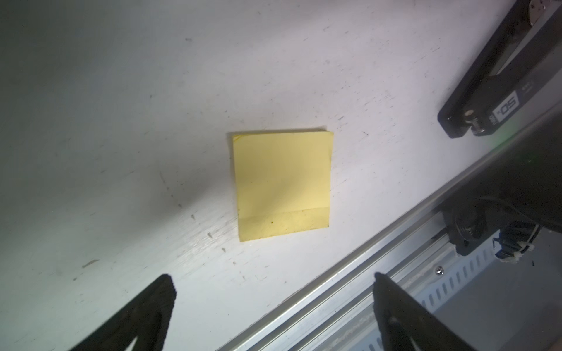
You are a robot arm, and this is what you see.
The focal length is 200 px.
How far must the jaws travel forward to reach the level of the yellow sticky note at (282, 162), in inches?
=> Around 3.0 in forward.
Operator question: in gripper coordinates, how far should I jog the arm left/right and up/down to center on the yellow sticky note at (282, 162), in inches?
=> Shift 0.1 in right and 1.0 in up.
